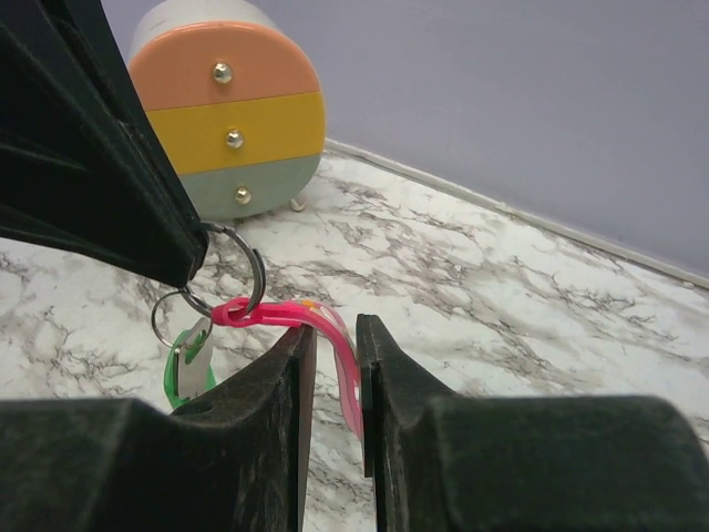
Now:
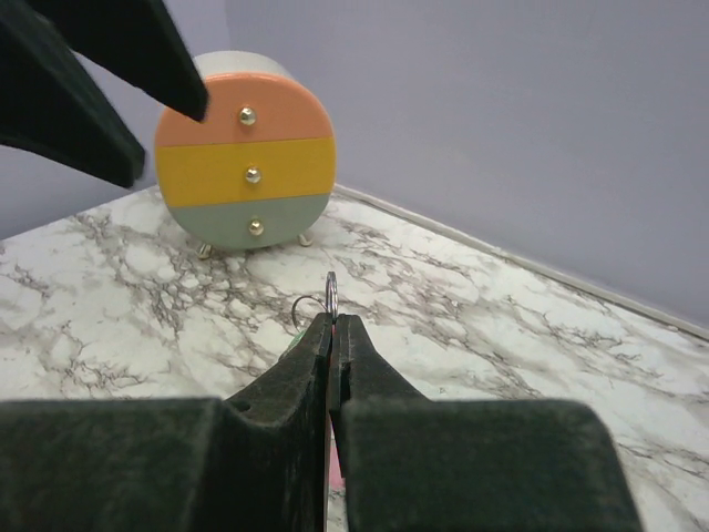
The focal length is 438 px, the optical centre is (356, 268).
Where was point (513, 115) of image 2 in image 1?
[520, 57]
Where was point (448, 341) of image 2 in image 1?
[451, 311]
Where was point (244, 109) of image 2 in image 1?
[218, 64]
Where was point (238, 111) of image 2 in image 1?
[212, 67]
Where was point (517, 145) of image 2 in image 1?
[524, 91]
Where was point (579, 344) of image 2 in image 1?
[590, 307]
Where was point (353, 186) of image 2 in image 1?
[347, 141]
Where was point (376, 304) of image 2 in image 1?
[374, 272]
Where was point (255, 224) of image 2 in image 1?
[241, 192]
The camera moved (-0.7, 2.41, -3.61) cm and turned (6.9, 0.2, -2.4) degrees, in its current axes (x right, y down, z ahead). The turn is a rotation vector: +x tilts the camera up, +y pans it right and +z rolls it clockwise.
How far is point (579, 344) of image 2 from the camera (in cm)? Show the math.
In image 1: (590, 307)
Lens distortion: small
Corrected for the turn = (590, 307) rotated by (-6.9, -0.2, 2.4) degrees = (590, 371)
Disparity in y = 371 − 344 = 27 px
Pixels from centre = 371 − 268 = 103 px
Depth = (focal length × move down − pixels from centre × move ahead) ÷ disparity = (438 × 2.41 − 103 × (-3.61)) ÷ 27 = (1055.58 − (-371.83)) ÷ 27 = 1427.41 ÷ 27 = 52.9 cm
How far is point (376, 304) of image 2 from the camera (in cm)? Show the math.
In image 1: (374, 272)
Lens distortion: small
Corrected for the turn = (374, 272) rotated by (-6.9, -0.2, 2.4) degrees = (371, 326)
Disparity in y = 326 − 304 = 22 px
Pixels from centre = 326 − 268 = 58 px
Depth = (focal length × move down − pixels from centre × move ahead) ÷ disparity = (438 × 2.41 − 58 × (-3.61)) ÷ 22 = (1055.58 − (-209.38)) ÷ 22 = 1264.96 ÷ 22 = 57.5 cm
